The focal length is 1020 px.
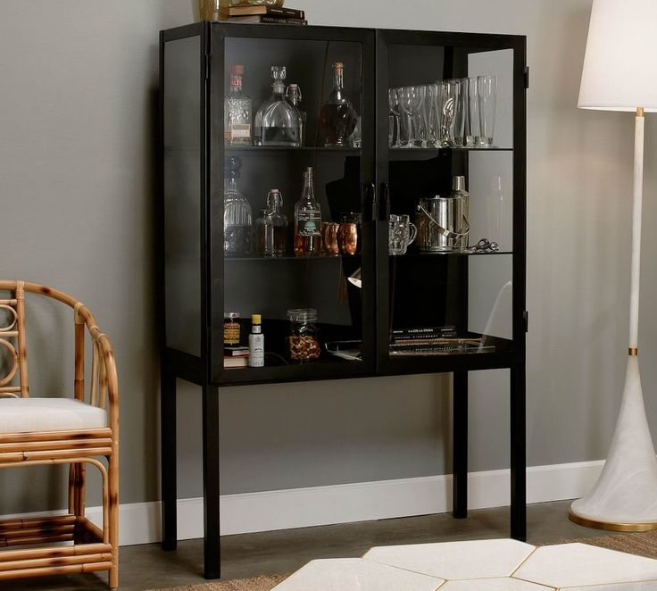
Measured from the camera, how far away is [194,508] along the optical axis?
10.5ft

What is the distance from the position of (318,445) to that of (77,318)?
928 mm

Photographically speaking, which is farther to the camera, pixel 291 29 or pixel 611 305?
pixel 611 305

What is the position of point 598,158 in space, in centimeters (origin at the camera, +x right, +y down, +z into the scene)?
(97, -49, 366)

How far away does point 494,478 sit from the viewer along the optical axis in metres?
3.59

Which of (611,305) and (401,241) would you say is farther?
(611,305)

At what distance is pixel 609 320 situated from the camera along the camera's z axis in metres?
3.72

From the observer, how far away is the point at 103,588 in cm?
274

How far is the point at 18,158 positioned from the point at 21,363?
0.60 metres

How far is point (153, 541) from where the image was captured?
3168 mm

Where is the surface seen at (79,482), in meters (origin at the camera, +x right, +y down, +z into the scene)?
(-0.73, 0.55, 2.98)

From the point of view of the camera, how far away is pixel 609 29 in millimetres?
3230

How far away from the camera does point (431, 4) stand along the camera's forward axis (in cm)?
339

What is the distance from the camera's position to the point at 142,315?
3.12 m

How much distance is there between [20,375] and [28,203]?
0.50 m

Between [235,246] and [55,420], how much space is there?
688 millimetres

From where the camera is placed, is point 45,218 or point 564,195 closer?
point 45,218

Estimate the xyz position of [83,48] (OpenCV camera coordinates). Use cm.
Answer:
(-72, -73, 300)

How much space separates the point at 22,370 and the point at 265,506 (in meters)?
0.90

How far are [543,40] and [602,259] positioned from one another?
0.81 m

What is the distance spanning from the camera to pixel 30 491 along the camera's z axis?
9.92ft
